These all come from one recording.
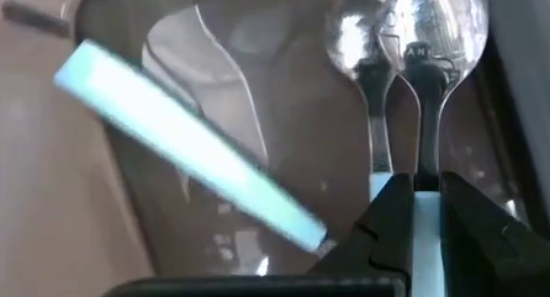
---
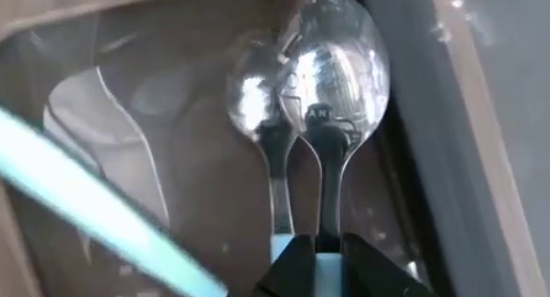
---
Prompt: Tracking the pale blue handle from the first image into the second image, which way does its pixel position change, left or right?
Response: left

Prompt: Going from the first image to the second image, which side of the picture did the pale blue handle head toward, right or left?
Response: left

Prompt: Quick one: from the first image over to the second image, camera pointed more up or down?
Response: up

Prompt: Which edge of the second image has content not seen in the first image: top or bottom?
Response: top

